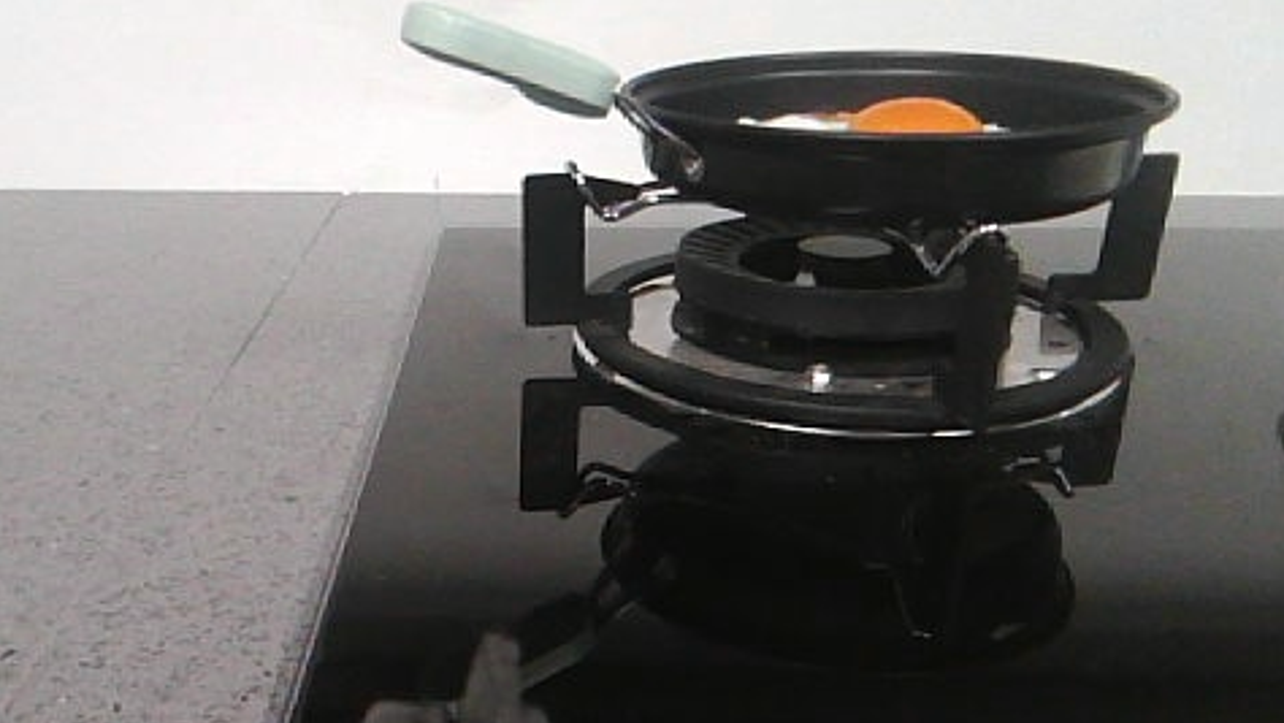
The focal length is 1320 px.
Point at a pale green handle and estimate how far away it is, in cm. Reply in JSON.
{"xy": [510, 55], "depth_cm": 35.7}
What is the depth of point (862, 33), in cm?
66.5
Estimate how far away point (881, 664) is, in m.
0.277
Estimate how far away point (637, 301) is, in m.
0.468
